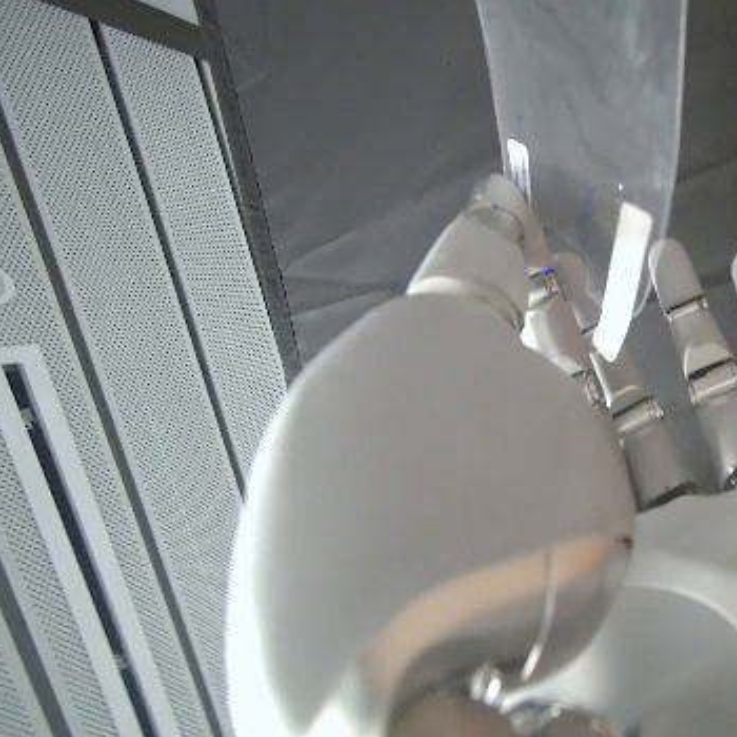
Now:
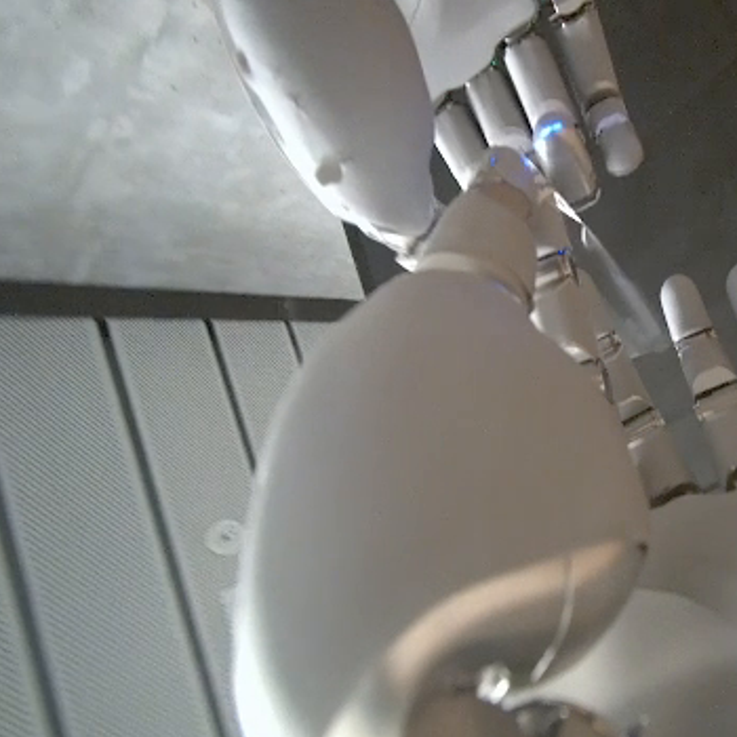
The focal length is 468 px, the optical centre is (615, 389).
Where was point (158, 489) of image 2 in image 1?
out of view
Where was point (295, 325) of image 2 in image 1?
[105, 29]
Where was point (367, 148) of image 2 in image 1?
out of view
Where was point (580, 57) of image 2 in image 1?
out of view
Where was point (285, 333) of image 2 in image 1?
[89, 36]
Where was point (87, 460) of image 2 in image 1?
out of view
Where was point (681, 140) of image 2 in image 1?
out of view
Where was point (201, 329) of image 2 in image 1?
out of view
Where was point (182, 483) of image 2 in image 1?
out of view
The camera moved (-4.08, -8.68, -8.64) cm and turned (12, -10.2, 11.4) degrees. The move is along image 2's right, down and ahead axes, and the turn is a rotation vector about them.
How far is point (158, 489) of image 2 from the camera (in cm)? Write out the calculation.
In image 1: out of view, so can't triangulate
Depth ≈ 101.5 cm
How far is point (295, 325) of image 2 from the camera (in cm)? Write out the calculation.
In image 1: (105, 29)
Lens distortion: small, but non-square pixels can throw off triangulation
Depth ≈ 141.1 cm
